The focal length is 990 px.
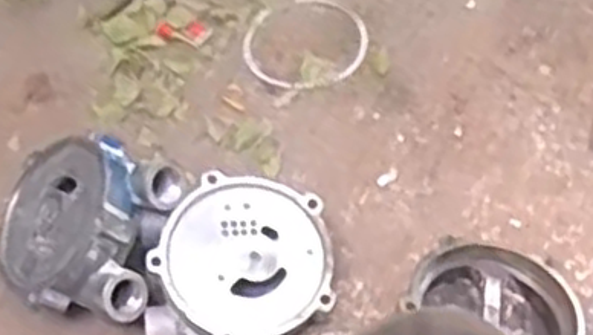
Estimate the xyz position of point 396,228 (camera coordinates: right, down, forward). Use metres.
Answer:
(0.105, 0.064, 1.025)

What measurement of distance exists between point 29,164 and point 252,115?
0.246m

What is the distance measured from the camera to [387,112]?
1.118 meters

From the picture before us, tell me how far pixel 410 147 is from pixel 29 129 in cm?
43.0

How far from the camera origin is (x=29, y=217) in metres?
1.008

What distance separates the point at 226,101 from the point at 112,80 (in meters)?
0.141

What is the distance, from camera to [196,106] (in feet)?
3.763

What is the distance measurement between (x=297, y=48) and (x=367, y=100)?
4.68 inches

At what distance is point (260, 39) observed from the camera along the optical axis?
3.955ft

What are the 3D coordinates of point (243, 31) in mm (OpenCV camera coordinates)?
(-62, -162, 1213)

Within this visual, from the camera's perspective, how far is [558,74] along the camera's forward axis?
112.8cm

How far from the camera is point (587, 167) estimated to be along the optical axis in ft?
3.441

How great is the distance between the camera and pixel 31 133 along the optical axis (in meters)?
1.153

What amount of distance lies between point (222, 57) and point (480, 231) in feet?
1.255

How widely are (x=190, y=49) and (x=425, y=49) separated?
279 millimetres

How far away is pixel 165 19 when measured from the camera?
4.036 feet

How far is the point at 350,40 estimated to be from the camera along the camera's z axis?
118.8 centimetres

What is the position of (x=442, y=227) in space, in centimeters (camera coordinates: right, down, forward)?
(15.2, 6.2, 102.1)
